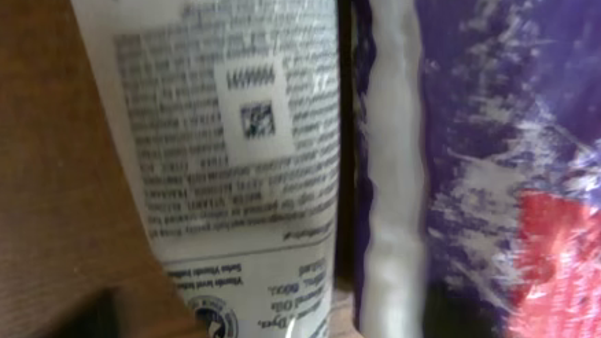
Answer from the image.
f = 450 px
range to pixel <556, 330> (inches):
3.7
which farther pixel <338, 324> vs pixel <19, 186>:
pixel <338, 324>
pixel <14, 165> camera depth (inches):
3.9
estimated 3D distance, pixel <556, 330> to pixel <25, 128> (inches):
4.9
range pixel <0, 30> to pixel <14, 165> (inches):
1.2
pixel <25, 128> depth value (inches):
3.9
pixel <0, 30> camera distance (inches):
3.6
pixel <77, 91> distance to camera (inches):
3.9
